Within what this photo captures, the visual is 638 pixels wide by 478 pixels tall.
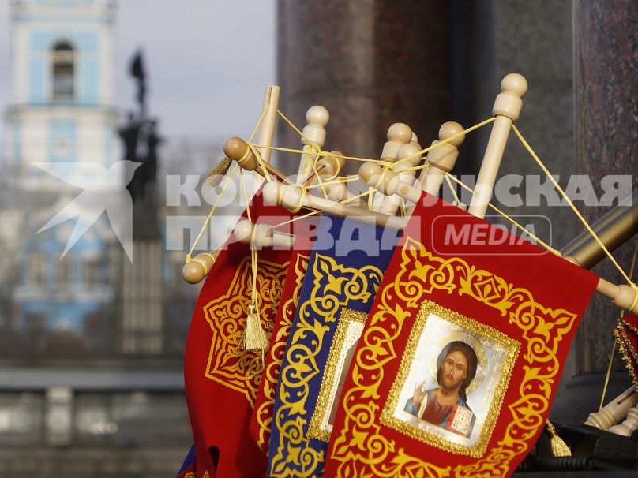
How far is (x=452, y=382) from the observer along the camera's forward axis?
266cm

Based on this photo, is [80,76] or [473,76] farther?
[80,76]

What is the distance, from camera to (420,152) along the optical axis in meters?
3.11

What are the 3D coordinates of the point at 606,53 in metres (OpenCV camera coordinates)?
(0.74, -0.48, 4.40)

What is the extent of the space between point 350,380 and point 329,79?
4.51 meters

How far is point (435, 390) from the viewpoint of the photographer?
8.70 ft

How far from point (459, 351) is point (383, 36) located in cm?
449

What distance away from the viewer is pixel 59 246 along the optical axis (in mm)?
37197

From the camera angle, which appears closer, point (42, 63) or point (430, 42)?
point (430, 42)

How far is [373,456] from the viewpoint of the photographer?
263cm

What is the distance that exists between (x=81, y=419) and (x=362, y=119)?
22.4 m

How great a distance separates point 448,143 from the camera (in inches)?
121

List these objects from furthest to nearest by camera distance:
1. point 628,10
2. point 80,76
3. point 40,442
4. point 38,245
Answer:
point 80,76, point 38,245, point 40,442, point 628,10

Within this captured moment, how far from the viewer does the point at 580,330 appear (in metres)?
4.74

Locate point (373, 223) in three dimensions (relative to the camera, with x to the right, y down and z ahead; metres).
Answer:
(0.09, -0.03, 2.93)

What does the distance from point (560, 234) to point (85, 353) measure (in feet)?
89.5

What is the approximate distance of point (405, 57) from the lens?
7.10 meters

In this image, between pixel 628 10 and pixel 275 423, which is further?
pixel 628 10

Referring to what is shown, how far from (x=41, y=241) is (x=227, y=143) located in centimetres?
3440

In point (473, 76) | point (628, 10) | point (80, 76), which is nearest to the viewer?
point (628, 10)

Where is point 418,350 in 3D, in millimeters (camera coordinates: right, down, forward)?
(156, 174, 2680)

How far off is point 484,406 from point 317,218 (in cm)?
55

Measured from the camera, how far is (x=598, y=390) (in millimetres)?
4209
